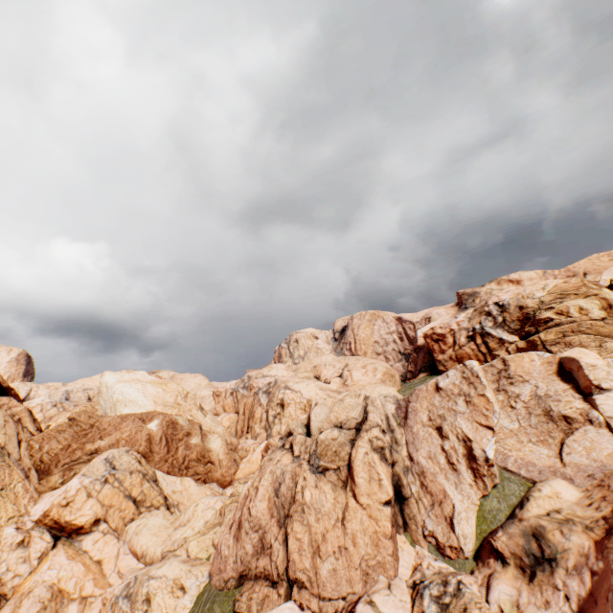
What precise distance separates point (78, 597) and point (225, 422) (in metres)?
55.0

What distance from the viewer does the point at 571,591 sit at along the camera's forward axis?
9.17m

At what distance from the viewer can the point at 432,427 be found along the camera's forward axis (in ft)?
54.8

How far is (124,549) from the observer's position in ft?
88.3

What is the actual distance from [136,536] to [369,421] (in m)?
24.9

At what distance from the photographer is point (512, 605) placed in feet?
32.2

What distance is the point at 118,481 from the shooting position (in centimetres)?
3109

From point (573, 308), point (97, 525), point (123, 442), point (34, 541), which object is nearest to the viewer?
point (573, 308)

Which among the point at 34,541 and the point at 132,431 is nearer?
the point at 34,541

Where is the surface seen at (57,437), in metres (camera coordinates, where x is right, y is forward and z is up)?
(-29.17, 35.97, -15.34)

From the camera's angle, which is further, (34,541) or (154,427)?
(154,427)

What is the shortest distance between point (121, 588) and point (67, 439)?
22.5 m

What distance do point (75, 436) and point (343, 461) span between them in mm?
35853

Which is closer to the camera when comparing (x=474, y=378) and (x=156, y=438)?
(x=474, y=378)

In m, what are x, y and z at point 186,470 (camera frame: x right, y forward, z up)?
(-15.52, 39.56, -21.20)

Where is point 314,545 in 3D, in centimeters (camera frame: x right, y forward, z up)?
(40, 1507, -1175)

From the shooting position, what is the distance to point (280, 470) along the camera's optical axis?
18312mm

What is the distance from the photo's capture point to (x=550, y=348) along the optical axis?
1816 centimetres

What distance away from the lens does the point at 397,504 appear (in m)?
15.6

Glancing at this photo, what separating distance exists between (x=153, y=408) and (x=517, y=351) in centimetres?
4971

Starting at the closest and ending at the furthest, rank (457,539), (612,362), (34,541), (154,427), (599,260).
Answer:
(457,539) < (612,362) < (34,541) < (154,427) < (599,260)

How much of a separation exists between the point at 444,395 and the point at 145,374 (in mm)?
54394

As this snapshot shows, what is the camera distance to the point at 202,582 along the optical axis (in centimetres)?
1859
